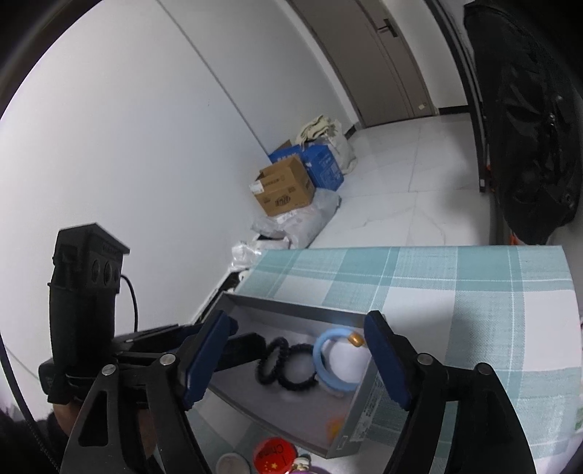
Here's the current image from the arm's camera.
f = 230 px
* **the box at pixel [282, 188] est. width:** 0.282 metres.
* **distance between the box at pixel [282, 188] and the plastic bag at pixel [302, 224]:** 0.206 metres.
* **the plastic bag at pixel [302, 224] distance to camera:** 1.023 metres.
